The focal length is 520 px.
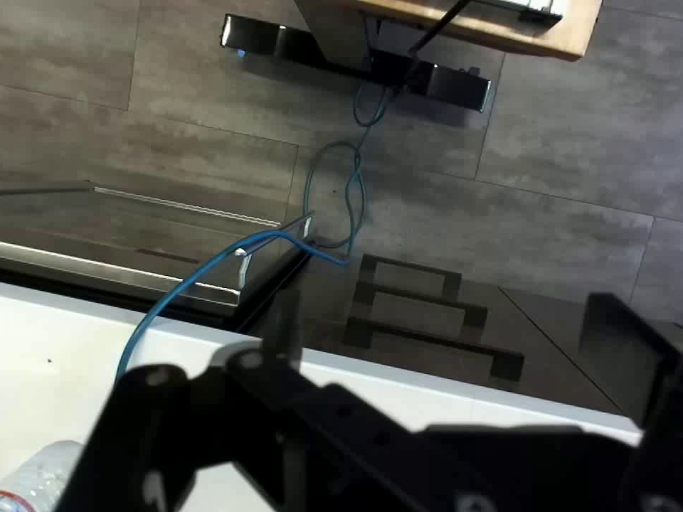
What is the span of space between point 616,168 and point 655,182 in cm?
9.6

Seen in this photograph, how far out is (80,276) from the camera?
0.53 m

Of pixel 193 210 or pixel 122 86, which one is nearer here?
pixel 193 210

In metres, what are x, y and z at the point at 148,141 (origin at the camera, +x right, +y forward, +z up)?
(-0.470, 1.273, 0.278)

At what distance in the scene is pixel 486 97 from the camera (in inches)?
46.89

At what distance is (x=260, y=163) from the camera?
4.119 feet

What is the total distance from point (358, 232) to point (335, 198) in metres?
0.10

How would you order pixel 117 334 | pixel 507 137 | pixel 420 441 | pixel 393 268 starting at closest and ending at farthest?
pixel 420 441 → pixel 117 334 → pixel 393 268 → pixel 507 137

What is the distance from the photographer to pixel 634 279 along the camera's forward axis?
4.069 feet

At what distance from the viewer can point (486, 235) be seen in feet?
4.08

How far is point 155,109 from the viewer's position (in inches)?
49.67

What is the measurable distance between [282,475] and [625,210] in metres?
1.31

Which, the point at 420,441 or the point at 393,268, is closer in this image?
the point at 420,441

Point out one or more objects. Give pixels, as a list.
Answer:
- blue cable [203, 268]

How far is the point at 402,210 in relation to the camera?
1246 mm

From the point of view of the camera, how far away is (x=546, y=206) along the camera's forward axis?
1228 mm

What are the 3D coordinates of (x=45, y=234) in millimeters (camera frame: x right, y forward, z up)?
(-337, 594, 25)

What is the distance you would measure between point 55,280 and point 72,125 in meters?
0.90
